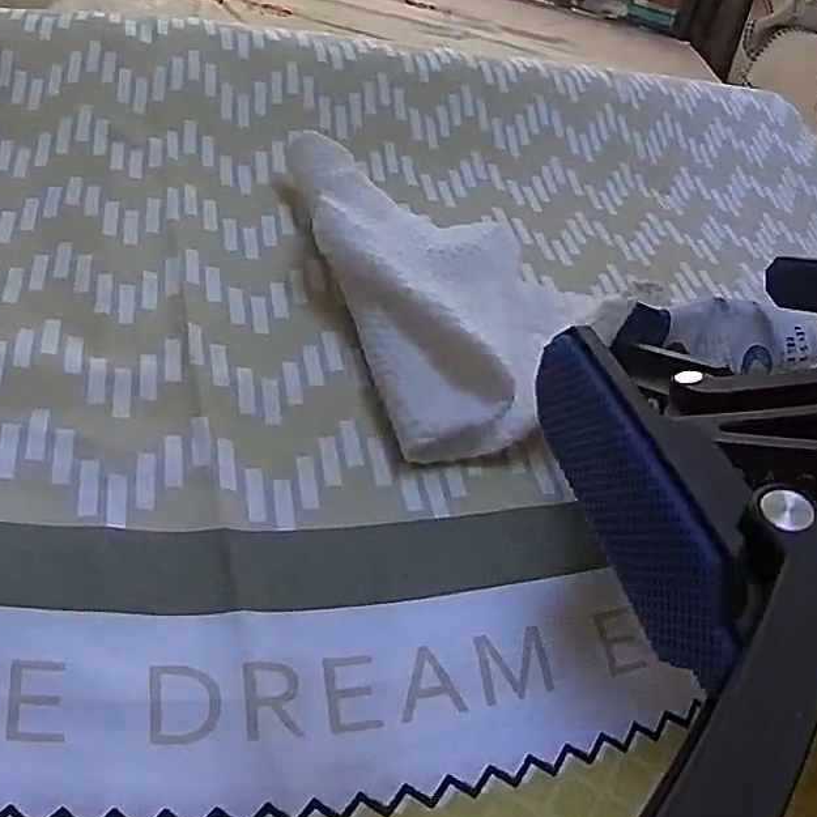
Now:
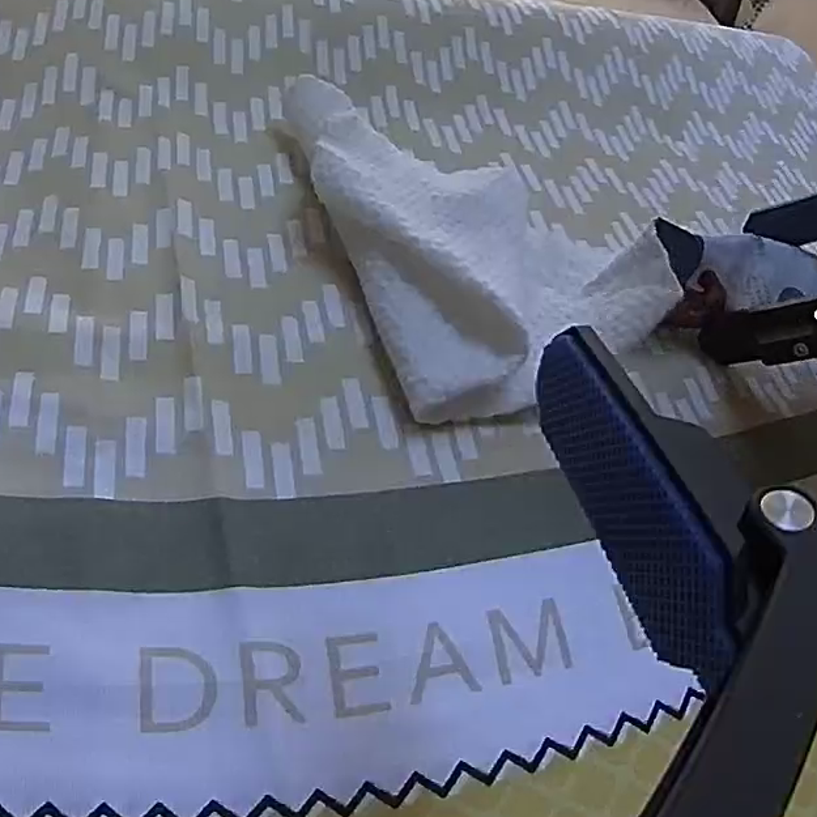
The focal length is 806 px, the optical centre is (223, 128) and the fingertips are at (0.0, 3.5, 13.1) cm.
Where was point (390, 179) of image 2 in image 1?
[387, 233]
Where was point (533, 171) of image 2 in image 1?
[524, 225]
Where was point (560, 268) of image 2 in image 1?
[550, 315]
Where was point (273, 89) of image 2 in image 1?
[277, 143]
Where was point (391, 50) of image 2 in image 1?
[390, 106]
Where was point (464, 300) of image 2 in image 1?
[455, 348]
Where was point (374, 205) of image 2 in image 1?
[372, 258]
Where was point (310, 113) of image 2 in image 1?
[313, 167]
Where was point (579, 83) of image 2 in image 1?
[571, 139]
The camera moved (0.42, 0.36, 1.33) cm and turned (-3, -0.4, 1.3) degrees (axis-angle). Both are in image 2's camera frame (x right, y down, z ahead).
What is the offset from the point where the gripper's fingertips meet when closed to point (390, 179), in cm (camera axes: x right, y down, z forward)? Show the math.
Match in image 1: (387, 233)
Lens distortion: small
Corrected for the turn = (387, 233) rotated by (3, 0.4, -1.3) degrees = (394, 187)
Parallax in y = 187 - 179 = 8 px, too small to triangulate
Depth by eye ≈ 24.1 cm
Right of the camera = (x - centre x) · depth / focal length = (390 - 223) · 24.1 / 806 = 5.0 cm
Down from the camera = (y - centre y) · depth / focal length = (179 - 128) · 24.1 / 806 = 1.5 cm
From the fingertips = (right, down, depth) - fingertips = (5.0, 1.5, 24.1) - (0.0, 3.5, 13.1) = (5.0, -2.0, 11.0) cm
Between the fingers? no
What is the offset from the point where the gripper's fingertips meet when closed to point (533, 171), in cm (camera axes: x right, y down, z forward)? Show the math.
Match in image 1: (524, 225)
Lens distortion: too large to triangulate
Depth by eye ≈ 29.1 cm
Right of the camera ≈ 11.9 cm
Down from the camera ≈ 1.7 cm
From the fingertips = (right, down, depth) - fingertips = (11.9, 1.7, 29.1) - (0.0, 3.5, 13.1) = (11.9, -1.8, 16.0) cm
Between the fingers? no
